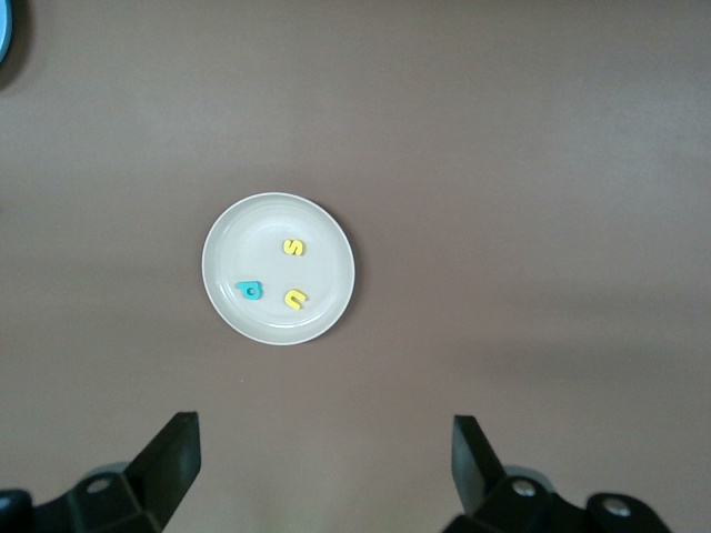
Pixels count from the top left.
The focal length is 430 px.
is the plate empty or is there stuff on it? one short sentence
It has three small letter-shaped pieces on it.
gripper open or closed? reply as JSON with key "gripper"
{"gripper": "open"}
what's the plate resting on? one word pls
Table
Would you say the surface at column 434, row 495 is behind the surface at column 452, row 117, depth-wise, from the camera's view?
Yes
Could you estimate how far the beige plate @ column 330, row 240 is from the camera? In cm, please. No need to be exact.
55 cm
